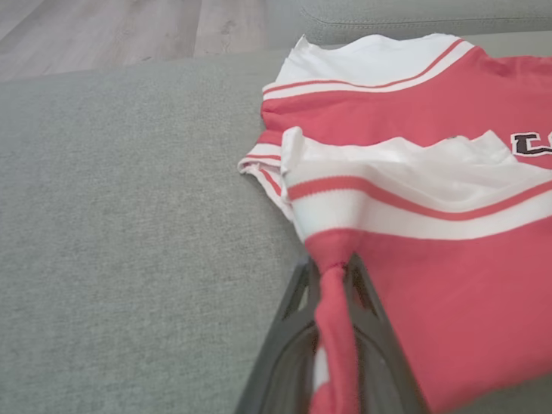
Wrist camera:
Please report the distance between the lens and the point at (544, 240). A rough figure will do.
Maybe 5 inches.
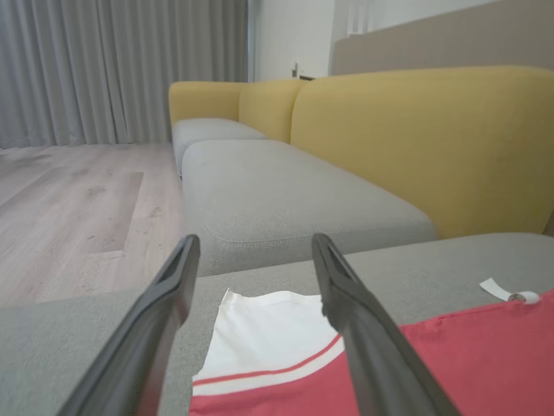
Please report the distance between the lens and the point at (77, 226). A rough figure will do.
Maybe 48 inches.
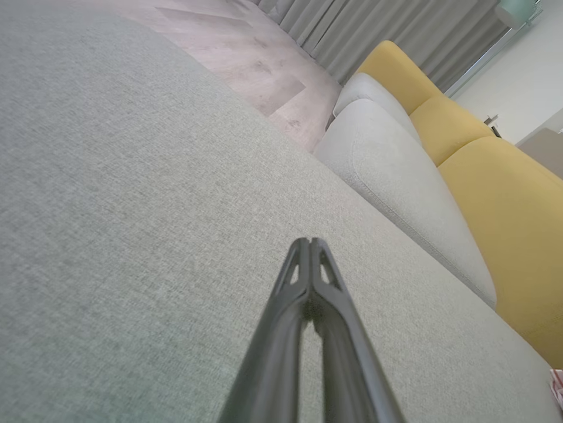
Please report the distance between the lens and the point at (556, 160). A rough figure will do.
Maybe 49 inches.
